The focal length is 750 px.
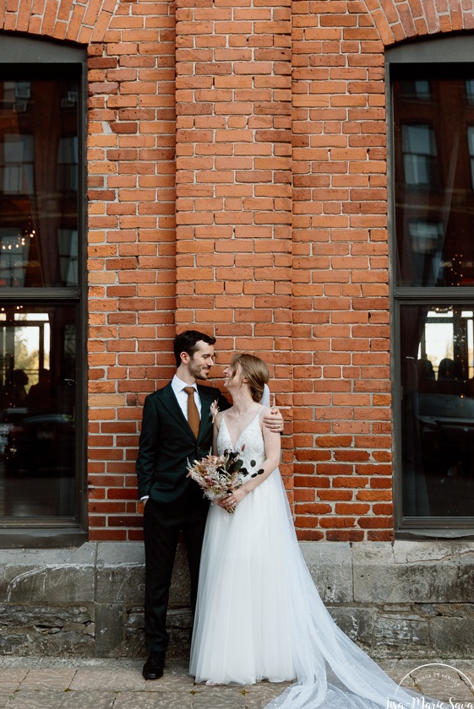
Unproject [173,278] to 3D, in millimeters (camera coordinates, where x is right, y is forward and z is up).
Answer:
(-428, 5071, 517)

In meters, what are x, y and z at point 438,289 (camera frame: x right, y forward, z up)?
(1.41, 5.26, 0.45)

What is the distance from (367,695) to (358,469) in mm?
1387

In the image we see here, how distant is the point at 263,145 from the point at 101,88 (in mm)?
1180

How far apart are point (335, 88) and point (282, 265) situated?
1285 millimetres

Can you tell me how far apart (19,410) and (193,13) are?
2952mm

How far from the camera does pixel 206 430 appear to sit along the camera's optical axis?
15.7ft

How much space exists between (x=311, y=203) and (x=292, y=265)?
0.44 m

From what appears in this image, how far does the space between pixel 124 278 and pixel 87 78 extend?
4.61 feet

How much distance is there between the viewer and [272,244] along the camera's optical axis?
16.2ft

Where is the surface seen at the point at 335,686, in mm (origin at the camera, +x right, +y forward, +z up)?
(562, 4370, -1908)

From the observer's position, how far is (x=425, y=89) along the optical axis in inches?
210

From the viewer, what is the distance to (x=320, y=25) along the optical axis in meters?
5.09

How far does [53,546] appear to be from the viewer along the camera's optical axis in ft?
16.8

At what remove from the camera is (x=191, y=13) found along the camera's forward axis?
4.97 metres

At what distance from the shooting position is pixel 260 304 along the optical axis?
494 cm

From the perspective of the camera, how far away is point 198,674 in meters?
4.51

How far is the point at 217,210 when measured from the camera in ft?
16.2
